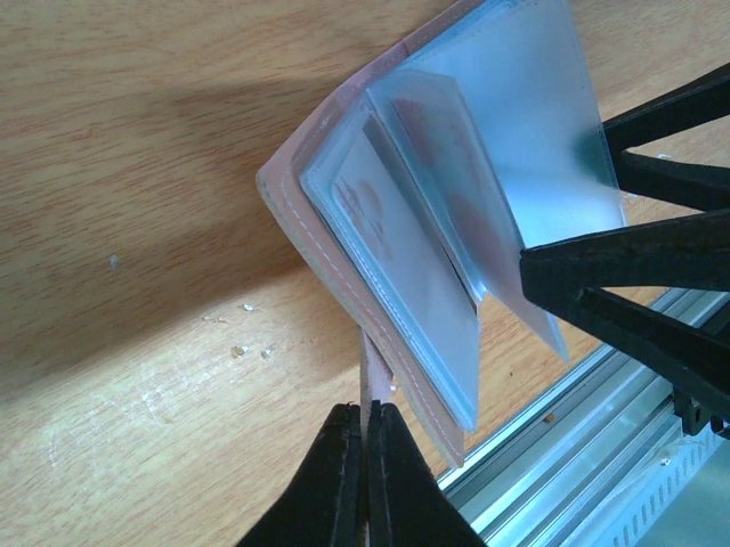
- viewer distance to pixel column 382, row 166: 0.12 meters
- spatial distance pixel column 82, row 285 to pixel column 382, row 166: 0.09 meters
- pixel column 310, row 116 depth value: 0.13 meters
